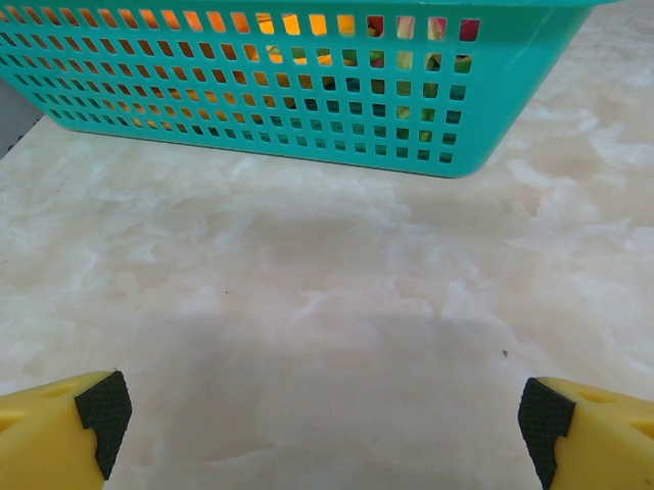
[request] How far back from the lens is the spot at (341, 275)?
[reply] It's about 0.182 metres away.
[request] Work out how far the spot at (493, 120) is from the camera's viewpoint.
[reply] Depth: 0.168 metres.
[request] Give the depth of the spot at (25, 256) relative to the camera.
[reply] Roughly 0.210 metres.
[request] Checking: how far is the spot at (581, 100) from my camera right now?
[reply] 0.245 metres.
[request] Tell me how far into the scene the spot at (74, 47) sits, measured from the camera.
[reply] The camera is 0.194 metres from the spot at (74, 47).
[request] Find the distance between the spot at (198, 43) and the camera.
[reply] Somewhere near 0.169 metres.
[request] Report the point-to-point distance between the spot at (74, 47) and the spot at (198, 43).
[reply] roughly 0.074 metres
[request] The spot at (367, 452) — depth?
[reply] Somewhere near 0.136 metres.
